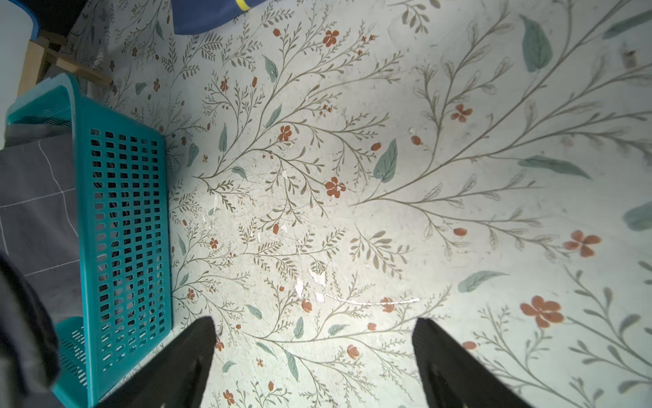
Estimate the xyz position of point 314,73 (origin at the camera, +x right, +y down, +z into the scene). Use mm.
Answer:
(-1, -110, 214)

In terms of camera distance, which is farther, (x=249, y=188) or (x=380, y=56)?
(x=249, y=188)

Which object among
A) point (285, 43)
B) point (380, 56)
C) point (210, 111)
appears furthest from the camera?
point (210, 111)

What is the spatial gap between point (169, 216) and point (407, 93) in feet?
1.114

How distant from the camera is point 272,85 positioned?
23.7 cm

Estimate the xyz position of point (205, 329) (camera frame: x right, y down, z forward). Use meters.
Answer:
(-0.043, 0.047, 0.089)

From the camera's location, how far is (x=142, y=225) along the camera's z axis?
0.290 meters

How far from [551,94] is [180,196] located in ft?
1.261

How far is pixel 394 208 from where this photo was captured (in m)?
0.188

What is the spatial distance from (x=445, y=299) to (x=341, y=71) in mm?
194

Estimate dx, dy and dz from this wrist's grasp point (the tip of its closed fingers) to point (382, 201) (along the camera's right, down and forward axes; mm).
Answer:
(55, -49, 96)

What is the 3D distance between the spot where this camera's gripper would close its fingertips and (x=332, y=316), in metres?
0.135

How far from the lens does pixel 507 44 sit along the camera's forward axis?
0.149m

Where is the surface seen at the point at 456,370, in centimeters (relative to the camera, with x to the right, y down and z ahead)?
(4.2, 4.8, 6.9)

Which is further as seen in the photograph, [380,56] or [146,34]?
[146,34]

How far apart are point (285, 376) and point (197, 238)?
191 millimetres

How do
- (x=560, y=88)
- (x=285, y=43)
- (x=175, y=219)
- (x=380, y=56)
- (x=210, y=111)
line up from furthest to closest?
(x=175, y=219) → (x=210, y=111) → (x=285, y=43) → (x=380, y=56) → (x=560, y=88)

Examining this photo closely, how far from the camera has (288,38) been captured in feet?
0.740

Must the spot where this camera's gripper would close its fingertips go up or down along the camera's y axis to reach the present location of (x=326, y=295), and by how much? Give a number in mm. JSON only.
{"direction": "down", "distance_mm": 35}

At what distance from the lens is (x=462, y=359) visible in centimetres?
6.9

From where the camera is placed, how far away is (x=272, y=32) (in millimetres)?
234

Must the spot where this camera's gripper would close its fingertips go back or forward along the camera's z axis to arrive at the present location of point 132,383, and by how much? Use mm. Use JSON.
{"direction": "back", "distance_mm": 34}

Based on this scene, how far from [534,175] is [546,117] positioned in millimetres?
34

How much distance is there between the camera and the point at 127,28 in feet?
1.190

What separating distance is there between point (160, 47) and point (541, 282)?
478 millimetres

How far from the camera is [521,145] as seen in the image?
0.488ft

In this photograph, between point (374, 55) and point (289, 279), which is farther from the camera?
point (289, 279)
